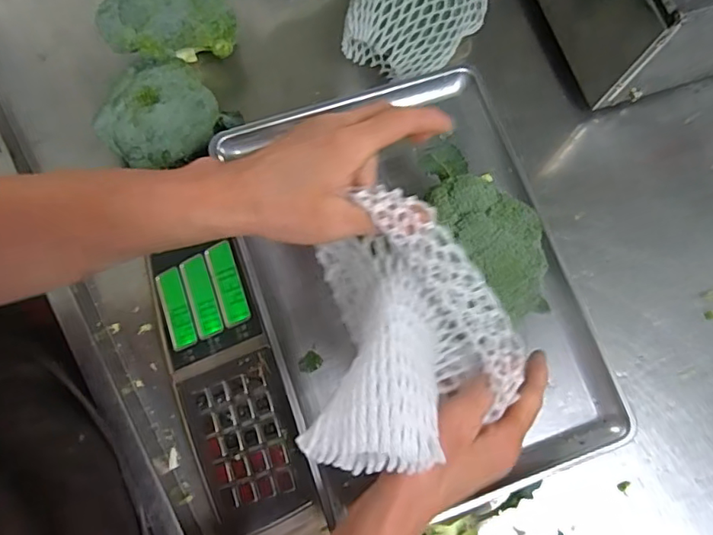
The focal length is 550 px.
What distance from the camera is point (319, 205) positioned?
314mm

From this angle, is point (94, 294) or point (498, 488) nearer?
point (498, 488)

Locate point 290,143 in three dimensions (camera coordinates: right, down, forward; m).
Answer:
(-0.040, -0.074, 0.331)

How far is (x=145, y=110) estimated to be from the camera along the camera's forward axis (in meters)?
0.495

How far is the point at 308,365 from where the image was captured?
0.424 meters

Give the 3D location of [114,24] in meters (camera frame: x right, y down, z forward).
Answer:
(-0.228, -0.230, 0.520)

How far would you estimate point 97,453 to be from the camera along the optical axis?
399 millimetres

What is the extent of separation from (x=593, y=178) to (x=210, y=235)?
0.449m

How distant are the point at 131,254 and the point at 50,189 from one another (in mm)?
58

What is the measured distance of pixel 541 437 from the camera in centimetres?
42.3

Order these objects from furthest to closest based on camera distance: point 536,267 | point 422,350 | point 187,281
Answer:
point 187,281
point 536,267
point 422,350

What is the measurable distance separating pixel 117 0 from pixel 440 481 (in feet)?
1.646

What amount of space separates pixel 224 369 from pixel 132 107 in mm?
250

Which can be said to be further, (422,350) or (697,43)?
(697,43)

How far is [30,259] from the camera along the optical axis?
321 mm

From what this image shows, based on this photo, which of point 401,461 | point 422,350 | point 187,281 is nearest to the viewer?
point 401,461

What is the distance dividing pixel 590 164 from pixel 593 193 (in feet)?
0.118

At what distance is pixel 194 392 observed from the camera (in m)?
0.479

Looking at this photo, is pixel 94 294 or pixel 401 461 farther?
pixel 94 294

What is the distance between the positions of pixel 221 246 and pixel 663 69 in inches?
18.79

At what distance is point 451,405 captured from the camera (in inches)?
13.39

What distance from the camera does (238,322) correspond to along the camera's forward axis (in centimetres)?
47.1

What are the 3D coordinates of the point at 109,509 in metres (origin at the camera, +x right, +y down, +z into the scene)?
(-0.170, 0.167, 0.379)
